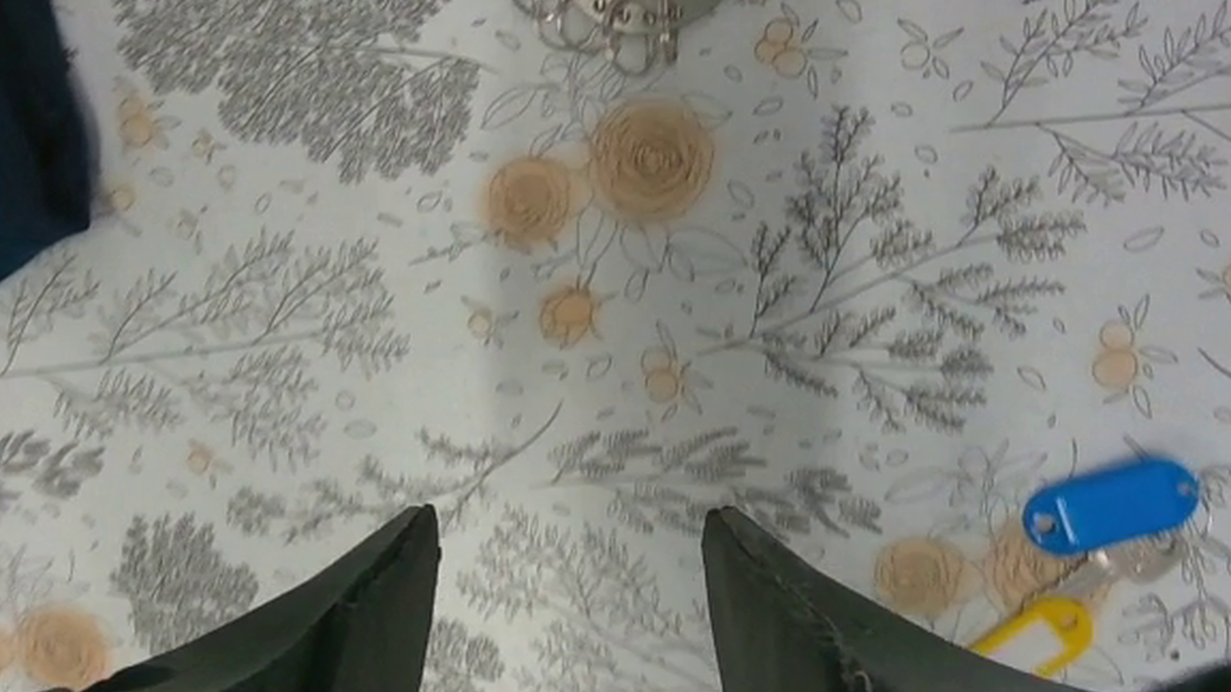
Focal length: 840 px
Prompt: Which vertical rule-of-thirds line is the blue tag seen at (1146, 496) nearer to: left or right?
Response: right

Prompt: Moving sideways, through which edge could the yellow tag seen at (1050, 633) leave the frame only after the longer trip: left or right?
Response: left

